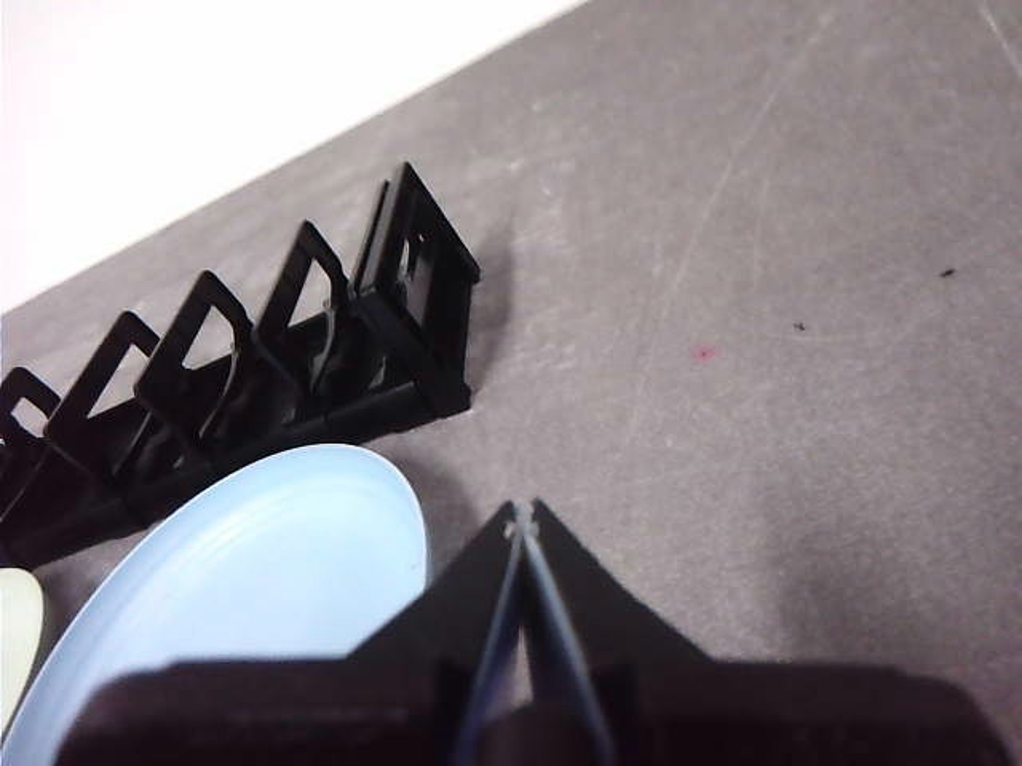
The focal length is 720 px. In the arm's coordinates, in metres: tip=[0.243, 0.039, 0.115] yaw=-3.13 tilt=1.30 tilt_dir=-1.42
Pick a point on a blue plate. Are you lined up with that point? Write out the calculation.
Blue plate: at (275, 562)
Spot straight below the gripper: (690, 755)
Offset right in the image ≈ -0.162 m
Offset up in the image ≈ 0.104 m
Image right, in the arm's axes = (cos(yaw), sin(yaw)) = (cos(-3.13), sin(-3.13)) = (-1.000, -0.012)
Image up, in the arm's axes = (-sin(yaw), cos(yaw)) = (0.012, -1.000)
Move = offset right × image right + offset up × image up = -0.162 × (-1.000, -0.012) + 0.104 × (0.012, -1.000) = (0.163, -0.102) m
Target = tip + move = (0.243, 0.039) + (0.163, -0.102) = (0.406, -0.063) m
Distance to move = √(0.163² + (-0.102)²) = 0.192 m
Lined up (within 0.02 m)? 0.192 ≥ 0.02, so no
